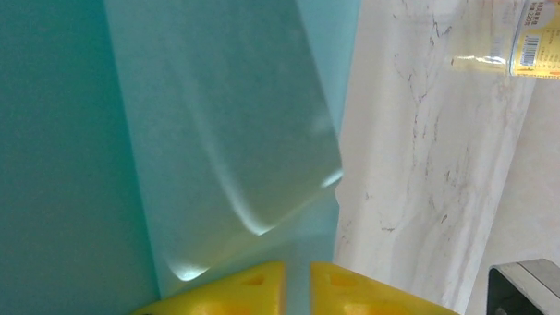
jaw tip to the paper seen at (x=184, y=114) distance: 53mm.
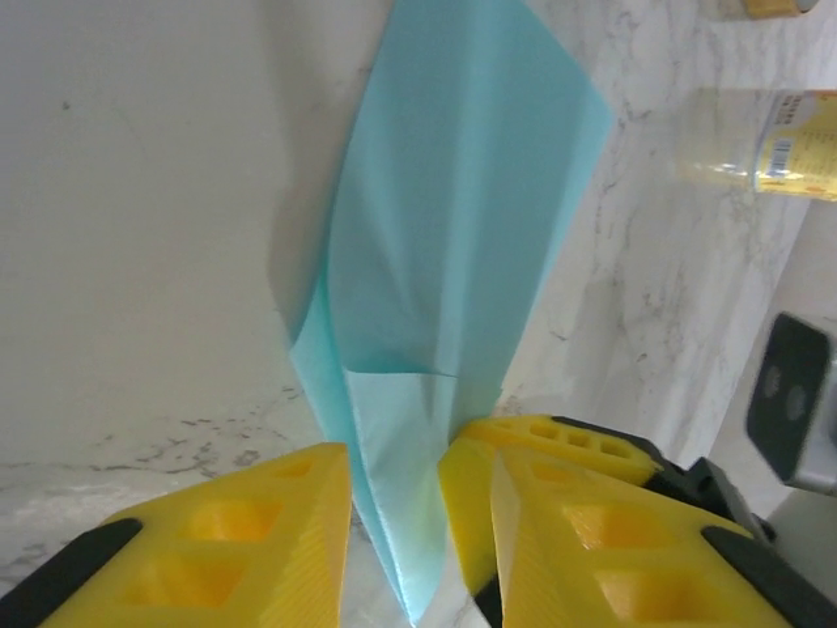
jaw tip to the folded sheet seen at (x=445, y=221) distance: 69mm.
